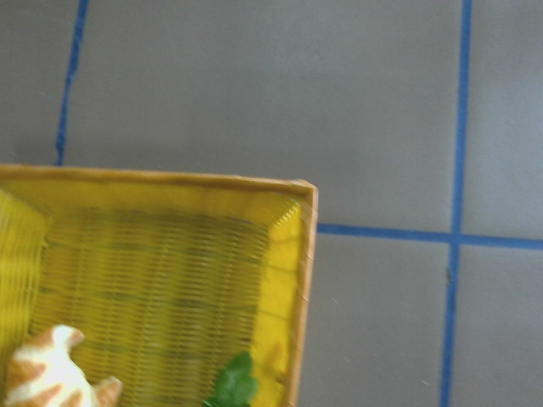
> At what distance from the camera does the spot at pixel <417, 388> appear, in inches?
14.8 in.
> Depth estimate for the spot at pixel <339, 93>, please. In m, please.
0.394 m.
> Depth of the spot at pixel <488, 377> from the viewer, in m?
0.378 m.
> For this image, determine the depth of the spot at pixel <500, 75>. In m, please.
0.395 m.
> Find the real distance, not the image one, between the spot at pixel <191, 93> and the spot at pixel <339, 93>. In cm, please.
14.9 cm.
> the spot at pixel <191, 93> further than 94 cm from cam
No.
